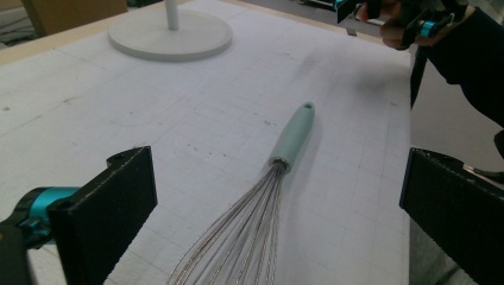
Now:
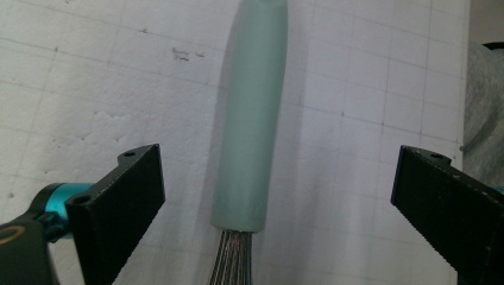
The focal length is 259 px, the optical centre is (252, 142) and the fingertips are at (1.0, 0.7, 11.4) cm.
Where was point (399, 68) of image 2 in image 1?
[369, 152]
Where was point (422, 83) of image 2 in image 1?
[382, 160]
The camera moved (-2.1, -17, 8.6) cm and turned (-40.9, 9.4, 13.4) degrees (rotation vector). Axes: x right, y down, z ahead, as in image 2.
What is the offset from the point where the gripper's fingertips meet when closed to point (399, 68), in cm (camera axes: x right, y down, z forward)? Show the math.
Match in image 1: (369, 152)
Lens distortion: small
Without the rotation = (369, 152) rotated by (40.9, -9.4, -13.4) degrees = (321, -91)
Shift in y = -91 − 68 = -159 px
Pixels from centre = -91 − 142 = -233 px
Depth = (focal length × move down − pixels from centre × move ahead) ÷ shift = (259 × (-17) − (-233) × 8.6) ÷ (-159) = (-4403 − (-2003.8)) ÷ (-159) = -2399.2 ÷ (-159) = 15.1 cm
Right of the camera ≈ 8.7 cm
Down from the camera ≈ -4.4 cm
Offset = (right, down, depth) − fingertips = (8.7, -4.4, 15.1) − (1.0, 0.7, 11.4) = (7.7, -5.1, 3.7) cm
Is that point where the fingertips would close? no
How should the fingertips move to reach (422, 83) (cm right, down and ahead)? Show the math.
Match in image 1: (382, 160)
Lens distortion: small
Without the rotation = (382, 160) rotated by (40.9, -9.4, -13.4) degrees = (335, -81)
Shift in y = -81 − 83 = -164 px
Pixels from centre = -81 − 142 = -223 px
Depth = (focal length × move down − pixels from centre × move ahead) ÷ shift = (259 × (-17) − (-223) × 8.6) ÷ (-164) = (-4403 − (-1917.8)) ÷ (-164) = -2485.2 ÷ (-164) = 15.2 cm
Right of the camera = (x − centre x) × depth ÷ focal length = (422 − 252) × 15.2 ÷ 259 = 10.0 cm
Down from the camera = (y − centre y) × depth ÷ focal length = (83 − 142) × 15.2 ÷ 259 = -3.5 cm
Offset = (right, down, depth) − fingertips = (10.0, -3.5, 15.2) − (1.0, 0.7, 11.4) = (9.0, -4.2, 3.8) cm
Is that point where the fingertips would close? no
